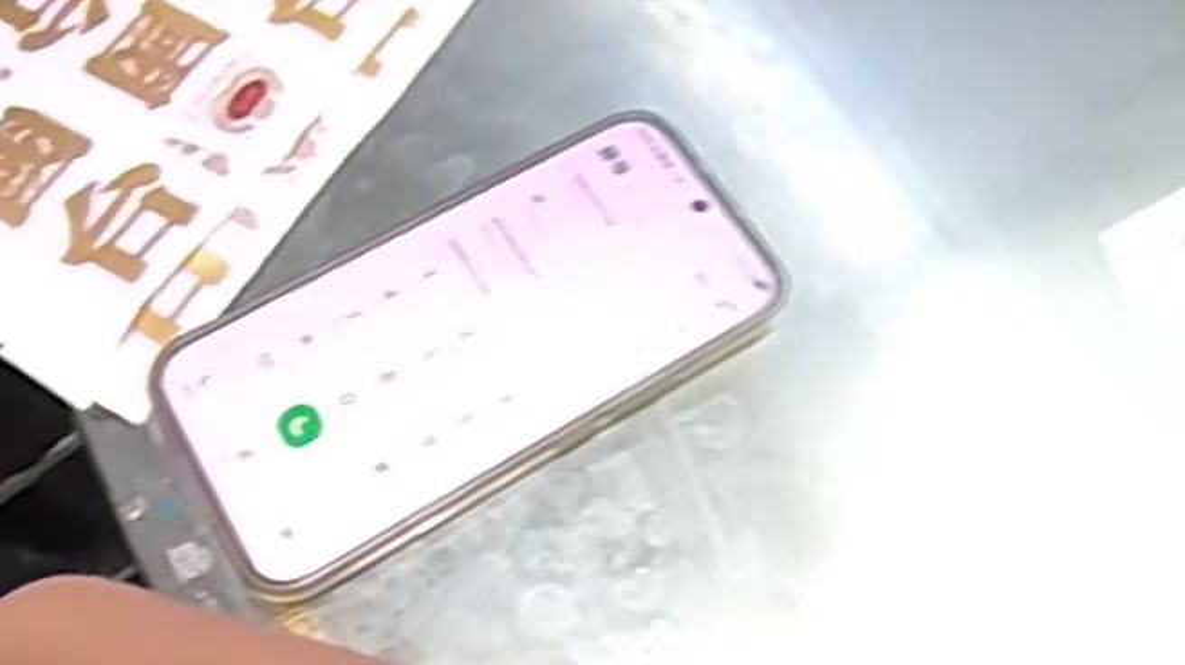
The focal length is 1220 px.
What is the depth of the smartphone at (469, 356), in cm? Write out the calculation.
Edge pixels: (206, 490), (739, 211)
Actual size across the view: about 16.0 cm
Size in pixels = sqrt((739 - 206)^2 + (490 - 211)^2) = 602 px
Distance = focal length * actual size / size in pixels = 1220 * 16.0 / 602 = 32.4 cm
